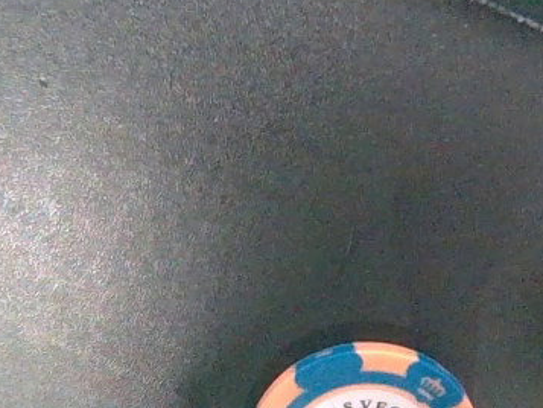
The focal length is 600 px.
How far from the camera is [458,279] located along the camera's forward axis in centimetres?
9.2

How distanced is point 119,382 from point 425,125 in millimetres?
64

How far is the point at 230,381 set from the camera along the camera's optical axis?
0.098 meters

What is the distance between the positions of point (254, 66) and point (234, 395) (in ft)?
0.175

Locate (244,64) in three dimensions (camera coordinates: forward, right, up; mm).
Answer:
(85, -4, 19)

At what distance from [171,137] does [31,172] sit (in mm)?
22

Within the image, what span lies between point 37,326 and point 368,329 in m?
0.054

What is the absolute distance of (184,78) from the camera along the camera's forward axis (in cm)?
8.6

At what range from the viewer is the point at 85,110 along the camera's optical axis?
0.088 metres

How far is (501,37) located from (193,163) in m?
0.047

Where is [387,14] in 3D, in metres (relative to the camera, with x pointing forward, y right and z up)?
(0.083, 0.016, 0.026)

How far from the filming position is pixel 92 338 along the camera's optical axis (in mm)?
97

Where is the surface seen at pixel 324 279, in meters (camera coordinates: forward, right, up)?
(0.093, 0.008, -0.012)

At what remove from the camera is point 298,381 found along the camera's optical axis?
0.095 meters

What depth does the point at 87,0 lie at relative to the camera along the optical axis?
84mm

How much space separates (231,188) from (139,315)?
1.03 inches

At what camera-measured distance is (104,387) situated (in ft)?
0.326

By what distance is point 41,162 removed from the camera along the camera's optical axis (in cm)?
9.0
